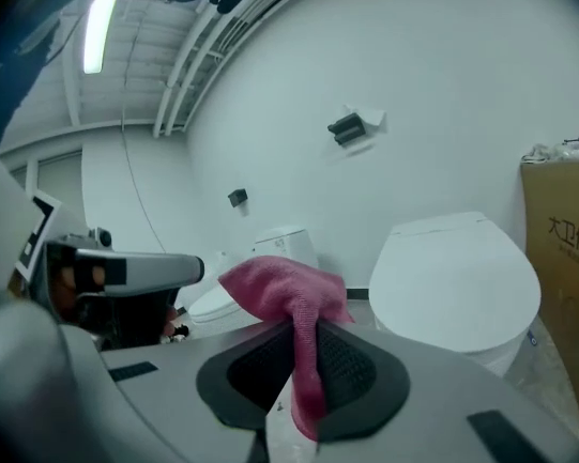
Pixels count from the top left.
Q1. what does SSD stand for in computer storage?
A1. Solid-state drive

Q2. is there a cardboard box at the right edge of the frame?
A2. Yes, partly in view

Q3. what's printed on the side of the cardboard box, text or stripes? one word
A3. Text

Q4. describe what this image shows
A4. A gripper holds a pink cloth in a white-walled room with toilets along the wall, a cardboard box on the right and another robot arm or gripper on the left.

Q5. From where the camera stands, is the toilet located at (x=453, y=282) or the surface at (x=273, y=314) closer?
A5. the surface at (x=273, y=314)

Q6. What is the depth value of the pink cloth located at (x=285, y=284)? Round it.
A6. 0.10 meters

